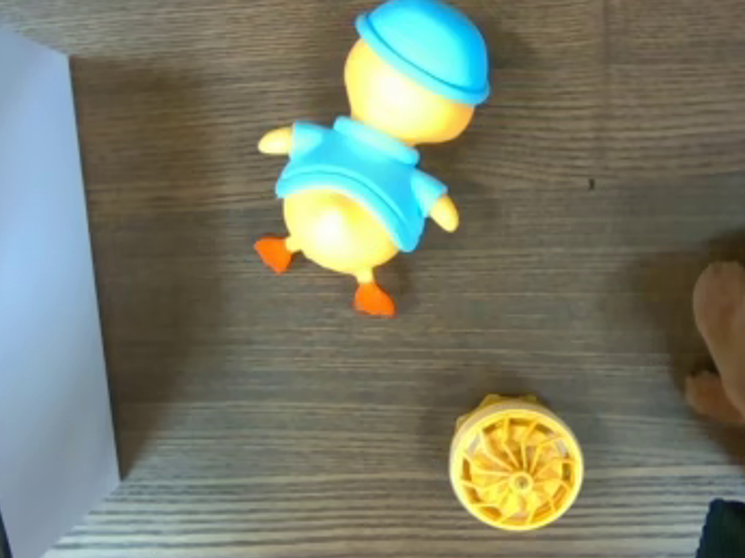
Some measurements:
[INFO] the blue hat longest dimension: 1.8 in
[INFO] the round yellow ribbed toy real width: 2.0 in
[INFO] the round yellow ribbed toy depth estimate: 10.6 in
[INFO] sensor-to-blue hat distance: 9.4 in
